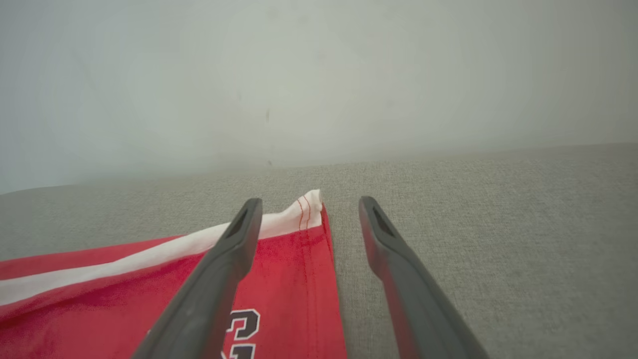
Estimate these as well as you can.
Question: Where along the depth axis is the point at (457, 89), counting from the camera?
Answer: Approximately 11.9 inches.

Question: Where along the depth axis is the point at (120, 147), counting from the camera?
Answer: Approximately 17.9 inches.

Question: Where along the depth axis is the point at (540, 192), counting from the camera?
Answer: Approximately 7.0 inches.

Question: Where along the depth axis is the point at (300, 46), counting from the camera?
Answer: Approximately 11.7 inches.

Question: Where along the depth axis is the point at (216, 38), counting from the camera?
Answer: Approximately 12.0 inches.

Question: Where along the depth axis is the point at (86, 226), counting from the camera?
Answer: Approximately 10.6 inches.

